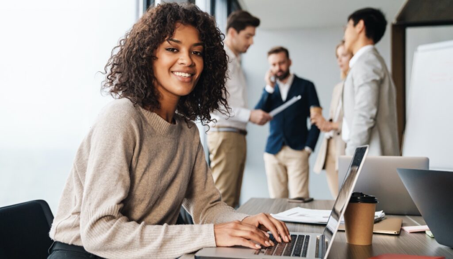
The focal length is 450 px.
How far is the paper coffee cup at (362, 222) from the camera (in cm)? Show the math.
Opposite edges: (362, 192), (355, 245)
Actual size across the view ~ 12.4 cm
Size in the image = sqrt((362 - 355)**2 + (245 - 192)**2) = 53 px
Distance = focal length * actual size / size in the image = 450 * 12.4 / 53 = 105.3 cm
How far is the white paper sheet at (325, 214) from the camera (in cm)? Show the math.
Opposite edges: (271, 214), (383, 219)
Actual size across the view ~ 35.8 cm
Size in the image = sqrt((383 - 271)**2 + (219 - 214)**2) = 112 px
Distance = focal length * actual size / size in the image = 450 * 35.8 / 112 = 143.8 cm
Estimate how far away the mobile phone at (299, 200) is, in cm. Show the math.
Opposite edges: (288, 200), (313, 200)
Actual size across the view ~ 11.0 cm
Size in the image = 313 - 288 = 25 px
Distance = focal length * actual size / size in the image = 450 * 11.0 / 25 = 198.0 cm
